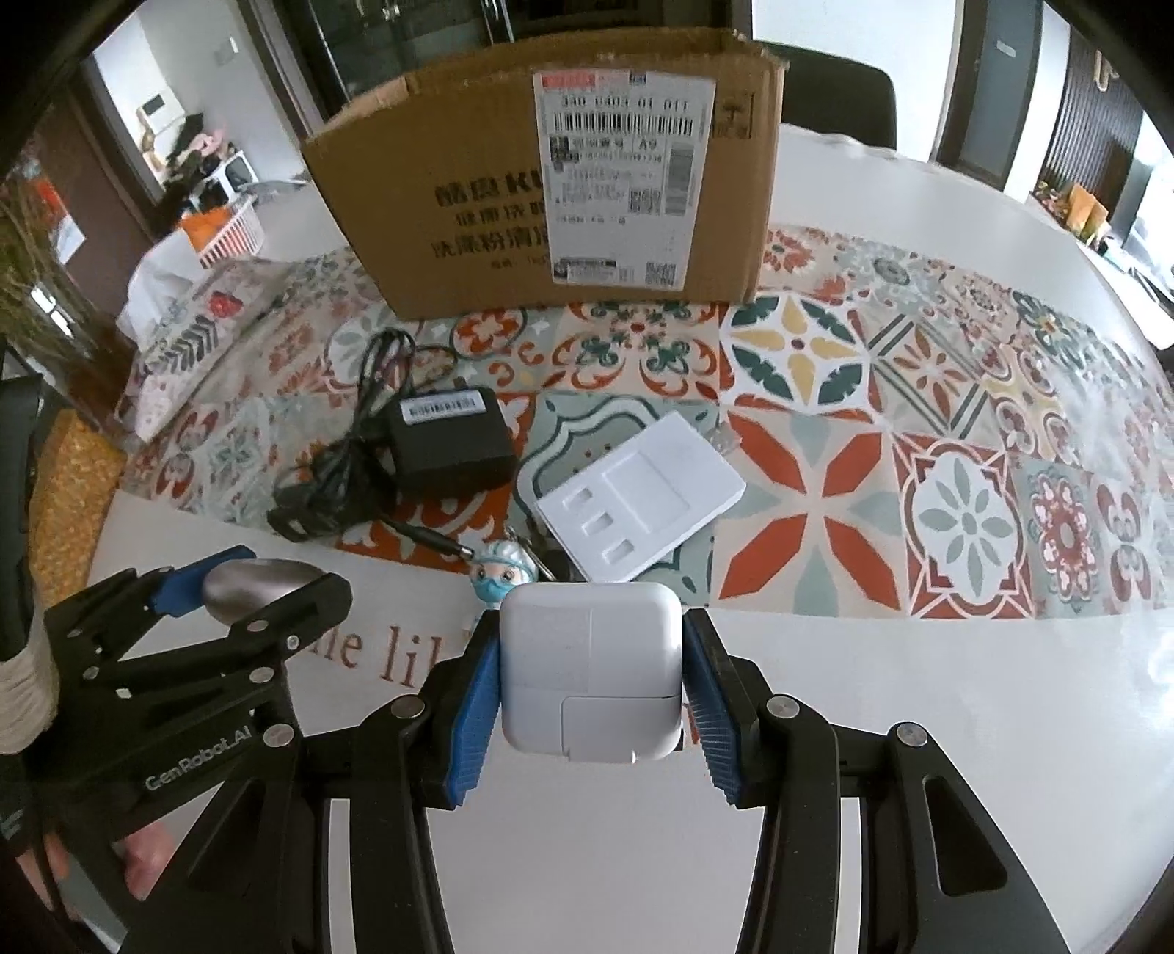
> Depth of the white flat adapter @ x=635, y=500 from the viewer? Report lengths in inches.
7.2 in
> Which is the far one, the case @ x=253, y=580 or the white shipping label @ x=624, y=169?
The white shipping label
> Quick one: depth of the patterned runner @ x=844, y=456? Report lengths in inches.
7.7 in
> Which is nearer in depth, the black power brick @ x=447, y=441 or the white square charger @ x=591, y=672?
The white square charger
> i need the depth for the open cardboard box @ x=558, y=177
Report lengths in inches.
6.6 in
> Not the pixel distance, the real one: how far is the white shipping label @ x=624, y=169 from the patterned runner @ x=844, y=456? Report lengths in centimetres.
17.1 cm
